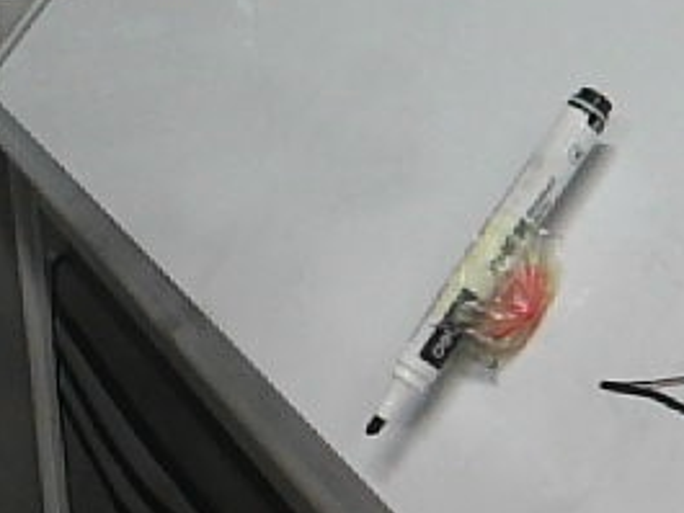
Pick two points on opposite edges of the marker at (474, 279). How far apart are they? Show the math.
True span ≈ 13.9 cm
Opposite edges: (369, 435), (600, 96)
Span in pixels = √((600 − 369)² + (435 − 96)²) = 410 px
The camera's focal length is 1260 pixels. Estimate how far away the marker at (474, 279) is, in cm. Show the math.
Depth = focal length × true span ÷ span in pixels = 1260 × 13.9 ÷ 410 = 42.7 cm
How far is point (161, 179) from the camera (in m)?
0.637
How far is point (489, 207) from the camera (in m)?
0.466
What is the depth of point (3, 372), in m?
1.038
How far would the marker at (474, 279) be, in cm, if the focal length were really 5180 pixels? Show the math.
Depth = focal length × true span ÷ span in pixels = 5180 × 13.9 ÷ 410 = 175.6 cm
